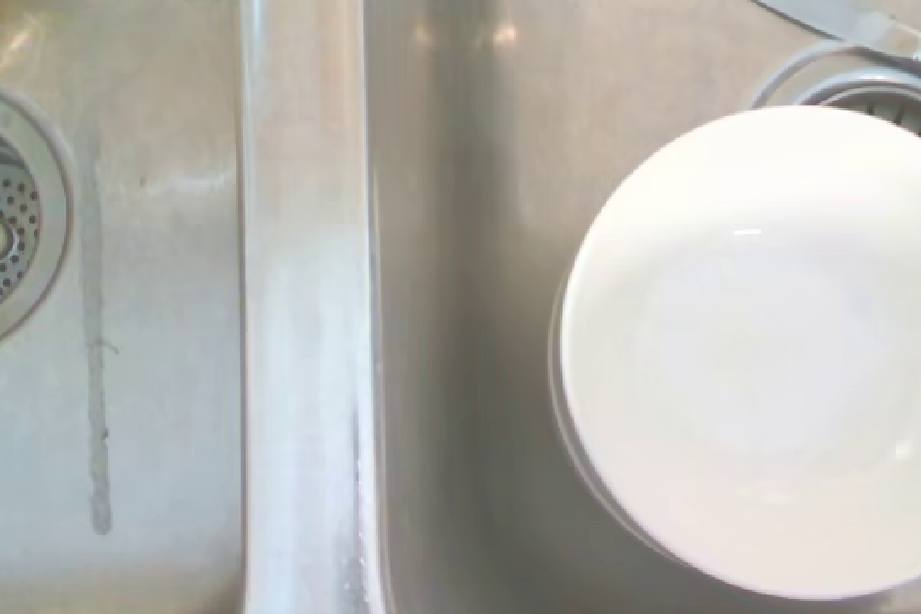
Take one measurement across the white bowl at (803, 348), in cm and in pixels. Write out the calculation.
Actual span ~ 15.4 cm
Edges: (804, 107), (804, 597)
Span in the image = 597 - 107 = 490 px
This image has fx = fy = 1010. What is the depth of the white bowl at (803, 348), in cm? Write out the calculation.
Depth = focal length * actual span / span in the image = 1010 * 15.4 / 490 = 31.7 cm
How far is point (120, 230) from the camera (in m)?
0.443
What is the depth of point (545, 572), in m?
0.432
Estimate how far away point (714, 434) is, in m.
0.339
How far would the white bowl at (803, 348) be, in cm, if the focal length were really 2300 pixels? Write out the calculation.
Depth = focal length * actual span / span in the image = 2300 * 15.4 / 490 = 72.3 cm
